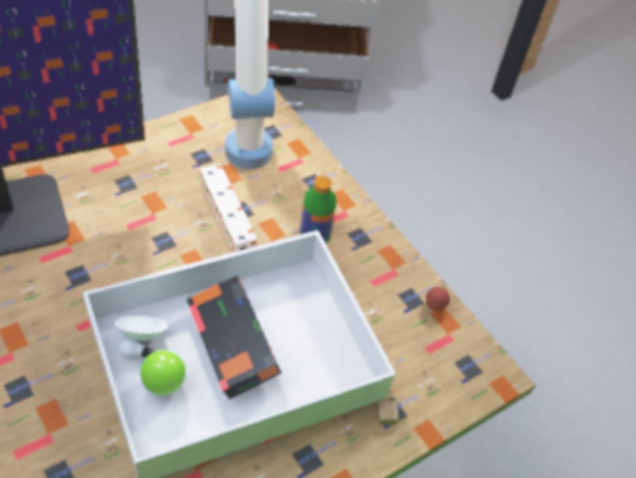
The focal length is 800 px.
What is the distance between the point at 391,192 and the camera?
2867mm

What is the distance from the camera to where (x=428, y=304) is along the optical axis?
1368mm

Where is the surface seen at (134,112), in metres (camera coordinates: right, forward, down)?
(-0.308, 1.345, -0.213)

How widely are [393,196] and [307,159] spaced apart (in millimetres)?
1293

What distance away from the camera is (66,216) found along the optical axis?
1426mm

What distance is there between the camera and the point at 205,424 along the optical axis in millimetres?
1202

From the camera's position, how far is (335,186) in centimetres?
155.5

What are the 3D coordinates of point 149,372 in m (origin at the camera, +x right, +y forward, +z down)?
(-0.249, 1.182, 0.198)

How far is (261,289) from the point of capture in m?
1.38

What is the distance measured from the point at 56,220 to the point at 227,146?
349 mm

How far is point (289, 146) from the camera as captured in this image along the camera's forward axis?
1615 mm

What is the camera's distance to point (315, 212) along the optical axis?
4.539 feet

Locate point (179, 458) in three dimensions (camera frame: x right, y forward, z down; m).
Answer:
(-0.195, 1.125, 0.310)

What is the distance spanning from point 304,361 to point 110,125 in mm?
511

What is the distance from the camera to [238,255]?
1.33 m
